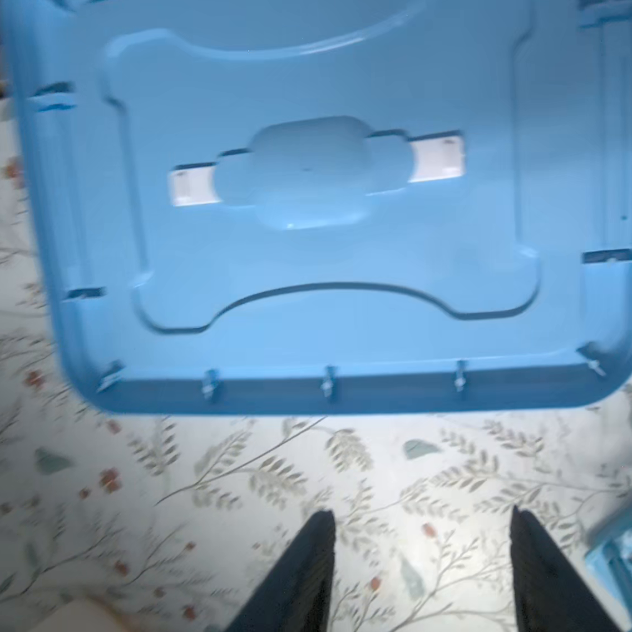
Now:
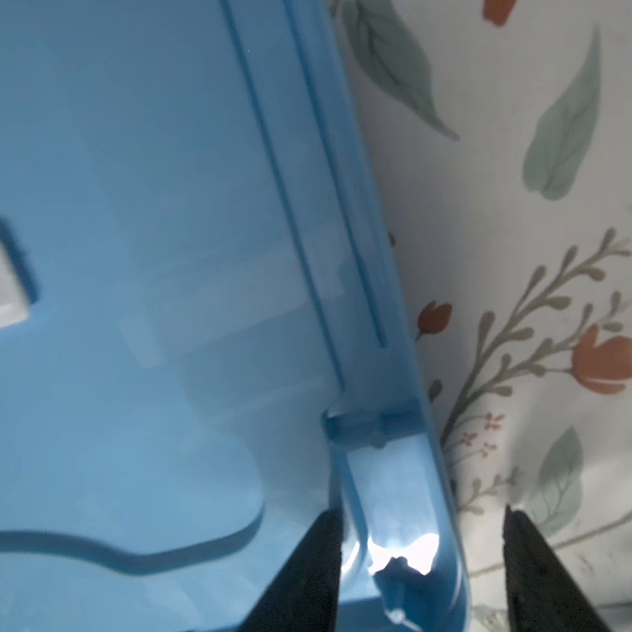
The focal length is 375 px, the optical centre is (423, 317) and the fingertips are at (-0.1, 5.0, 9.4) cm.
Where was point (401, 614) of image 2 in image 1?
[597, 363]
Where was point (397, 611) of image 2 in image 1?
[595, 361]
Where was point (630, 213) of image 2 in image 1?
out of view
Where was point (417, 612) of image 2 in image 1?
[604, 365]
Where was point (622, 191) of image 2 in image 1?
out of view
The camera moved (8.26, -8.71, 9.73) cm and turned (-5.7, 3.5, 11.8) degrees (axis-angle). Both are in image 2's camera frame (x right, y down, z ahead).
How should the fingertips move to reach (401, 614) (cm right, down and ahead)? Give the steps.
In image 1: (597, 363)
Lens distortion: small
Corrected for the turn = (597, 363) rotated by (5.7, -3.5, -11.8) degrees = (571, 292)
Shift in y = 292 − 614 = -322 px
Pixels from centre = 292 − 317 = -25 px
Depth = (focal length × move down − pixels from centre × move ahead) ÷ shift = (375 × (-8.71) − (-25) × 9.73) ÷ (-322) = (-3266.25 − (-243.25)) ÷ (-322) = -3023 ÷ (-322) = 9.4 cm
Right of the camera ≈ -0.5 cm
Down from the camera ≈ 7.0 cm
Offset = (right, down, depth) − fingertips = (-0.5, 7.0, 9.4) − (-0.1, 5.0, 9.4) = (-0.4, 2.0, 0.0) cm
Between the fingers? maybe
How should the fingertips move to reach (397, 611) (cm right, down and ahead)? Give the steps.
In image 1: (595, 361)
Lens distortion: small
Corrected for the turn = (595, 361) rotated by (5.7, -3.5, -11.8) degrees = (569, 290)
Shift in y = 290 − 611 = -321 px
Pixels from centre = 290 − 317 = -27 px
Depth = (focal length × move down − pixels from centre × move ahead) ÷ shift = (375 × (-8.71) − (-27) × 9.73) ÷ (-321) = (-3266.25 − (-262.71)) ÷ (-321) = -3003.54 ÷ (-321) = 9.4 cm
Right of the camera ≈ -0.6 cm
Down from the camera ≈ 6.9 cm
Offset = (right, down, depth) − fingertips = (-0.6, 6.9, 9.4) − (-0.1, 5.0, 9.4) = (-0.5, 1.9, 0.0) cm
Between the fingers? maybe
